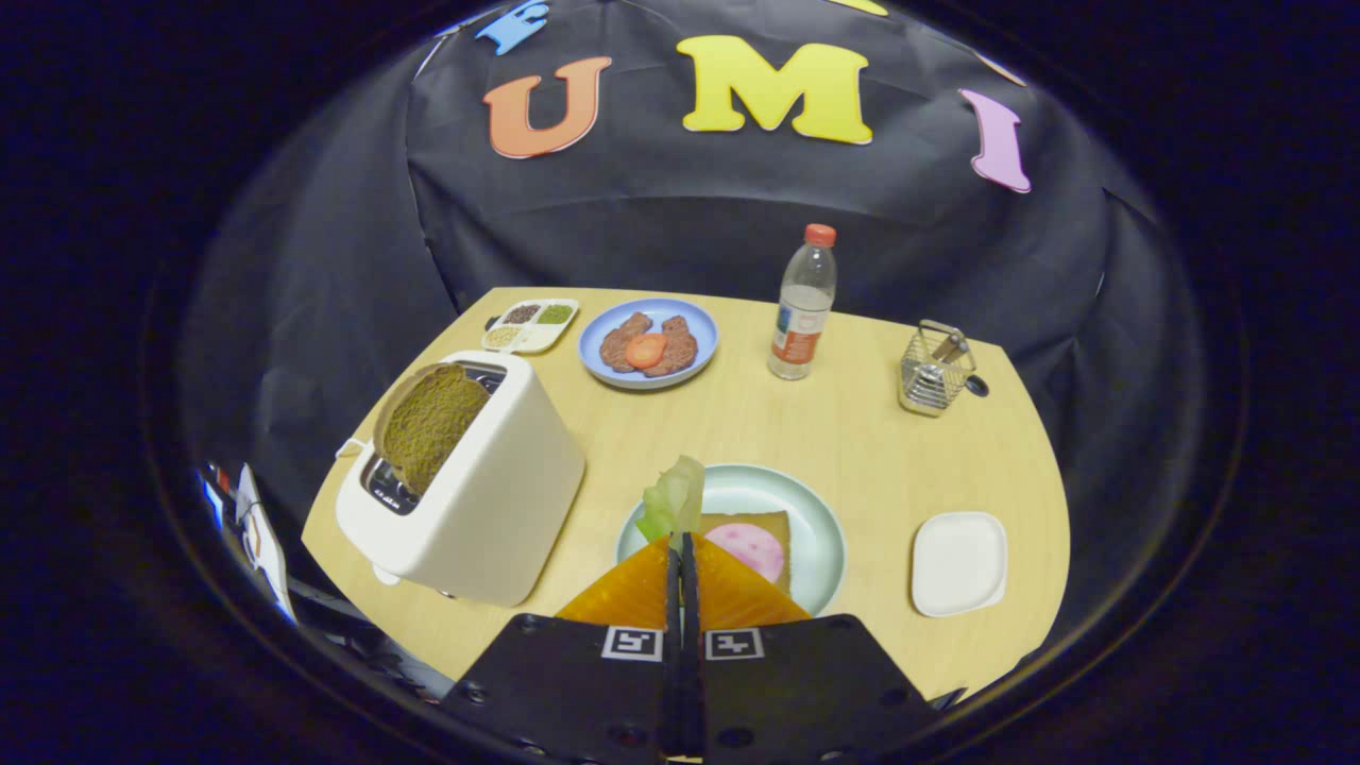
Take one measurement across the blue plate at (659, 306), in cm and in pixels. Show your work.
Real size ≈ 20.8 cm
Edge pixels: (580, 355), (718, 332)
Size in the image = √((718 - 580)² + (355 - 332)²) = 140 px
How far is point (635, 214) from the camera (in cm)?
62.5
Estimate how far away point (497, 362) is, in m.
0.24
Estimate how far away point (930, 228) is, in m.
0.50
